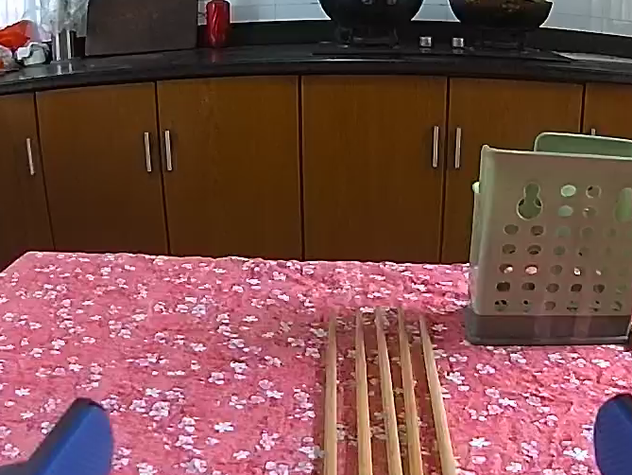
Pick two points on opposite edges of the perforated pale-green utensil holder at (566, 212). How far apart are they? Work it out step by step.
Actual size ≈ 15.6 cm
Opposite edges: (560, 342), (576, 134)
Size in pixels = √((576 − 560)² + (342 − 134)²) = 209 px
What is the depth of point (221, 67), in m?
1.425
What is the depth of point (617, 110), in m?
1.477
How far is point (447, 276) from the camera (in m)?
0.521
